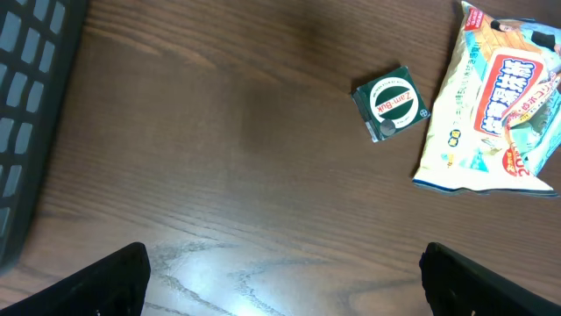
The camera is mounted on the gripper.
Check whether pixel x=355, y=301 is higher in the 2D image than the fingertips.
no
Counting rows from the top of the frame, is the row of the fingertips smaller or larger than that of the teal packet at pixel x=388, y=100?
larger
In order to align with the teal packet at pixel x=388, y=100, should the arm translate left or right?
right
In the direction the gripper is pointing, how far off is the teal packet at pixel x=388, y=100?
about 23.1 centimeters
